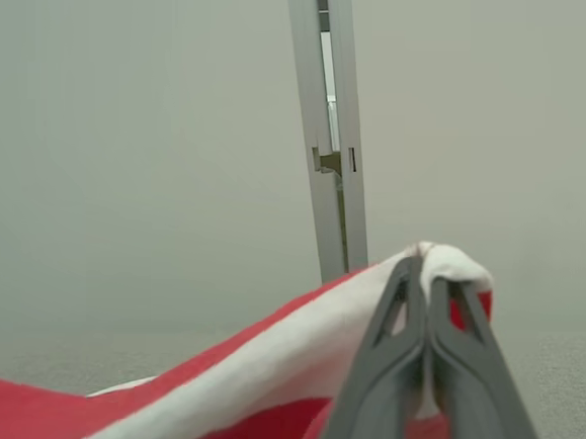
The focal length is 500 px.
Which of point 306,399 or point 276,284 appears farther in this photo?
point 276,284

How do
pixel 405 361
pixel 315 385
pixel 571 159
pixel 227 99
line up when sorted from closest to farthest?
pixel 405 361, pixel 315 385, pixel 571 159, pixel 227 99

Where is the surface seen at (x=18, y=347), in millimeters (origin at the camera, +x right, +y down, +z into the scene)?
(-265, 127, 556)

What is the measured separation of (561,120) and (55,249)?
32.16 inches

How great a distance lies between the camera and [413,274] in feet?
0.320

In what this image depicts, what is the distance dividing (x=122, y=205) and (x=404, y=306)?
0.811 m

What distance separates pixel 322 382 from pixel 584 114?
2.082ft

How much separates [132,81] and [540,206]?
0.608m

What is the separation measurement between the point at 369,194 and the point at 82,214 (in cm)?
46.3

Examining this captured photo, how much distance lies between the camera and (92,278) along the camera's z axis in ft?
3.010

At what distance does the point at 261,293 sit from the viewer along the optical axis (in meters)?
0.833

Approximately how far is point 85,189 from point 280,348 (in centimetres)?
81.0

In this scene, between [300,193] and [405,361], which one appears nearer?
[405,361]

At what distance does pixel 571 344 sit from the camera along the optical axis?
1.340 ft

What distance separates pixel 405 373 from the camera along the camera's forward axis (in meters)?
0.076

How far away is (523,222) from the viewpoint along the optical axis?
0.668 meters

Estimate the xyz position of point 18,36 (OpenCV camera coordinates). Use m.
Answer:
(-0.381, -0.259, 0.806)

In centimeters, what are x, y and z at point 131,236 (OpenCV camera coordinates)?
(-24.9, 2.7, 86.8)

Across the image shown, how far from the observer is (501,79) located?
623 mm

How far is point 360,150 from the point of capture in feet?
2.339

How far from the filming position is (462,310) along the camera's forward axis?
8.8 cm

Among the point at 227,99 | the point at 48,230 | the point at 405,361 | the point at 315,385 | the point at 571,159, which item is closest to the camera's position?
the point at 405,361

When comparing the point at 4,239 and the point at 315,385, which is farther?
the point at 4,239
